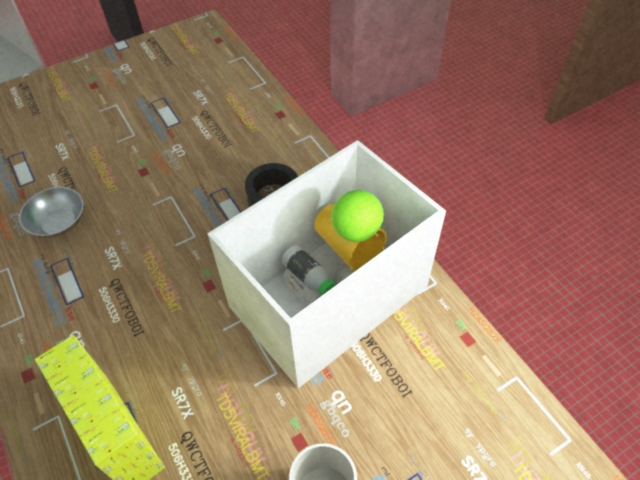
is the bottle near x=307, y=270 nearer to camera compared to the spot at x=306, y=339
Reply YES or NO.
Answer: NO
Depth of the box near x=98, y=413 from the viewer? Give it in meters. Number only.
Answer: 0.78
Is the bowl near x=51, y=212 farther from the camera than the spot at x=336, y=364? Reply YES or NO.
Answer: YES
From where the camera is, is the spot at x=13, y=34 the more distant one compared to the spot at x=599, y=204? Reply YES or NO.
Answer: NO
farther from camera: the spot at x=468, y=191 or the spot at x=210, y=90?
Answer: spot at x=468, y=191
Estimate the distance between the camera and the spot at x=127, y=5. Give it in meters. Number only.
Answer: 2.26
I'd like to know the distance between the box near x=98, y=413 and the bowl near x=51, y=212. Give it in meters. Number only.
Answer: 0.55
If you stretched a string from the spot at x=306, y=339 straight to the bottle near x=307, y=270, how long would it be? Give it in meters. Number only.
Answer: 0.16
